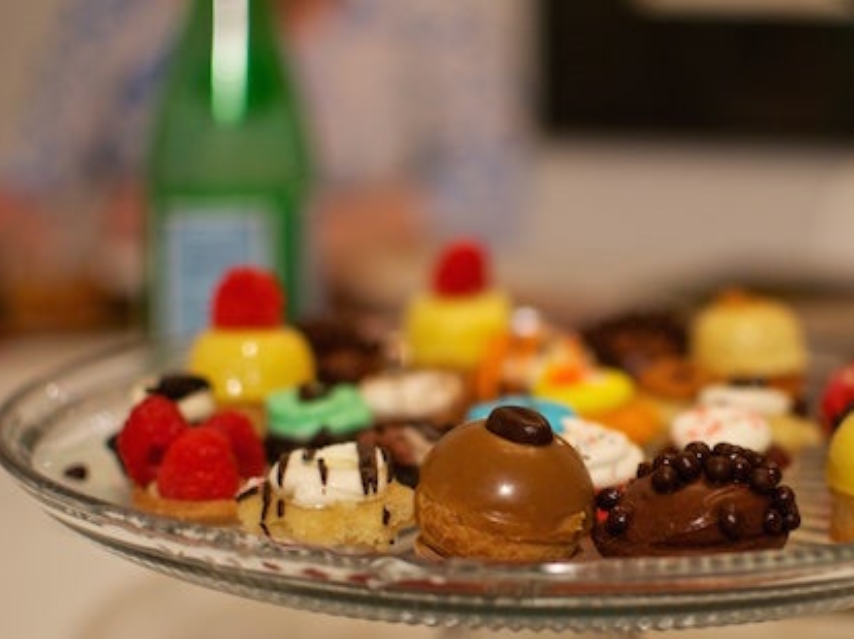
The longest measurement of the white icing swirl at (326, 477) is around 30 mm.
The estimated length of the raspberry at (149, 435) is 23 mm.
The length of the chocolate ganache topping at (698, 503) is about 48 mm.
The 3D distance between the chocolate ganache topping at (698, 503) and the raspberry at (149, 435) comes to 159 mm.
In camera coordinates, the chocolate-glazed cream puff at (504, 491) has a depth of 603 mm.
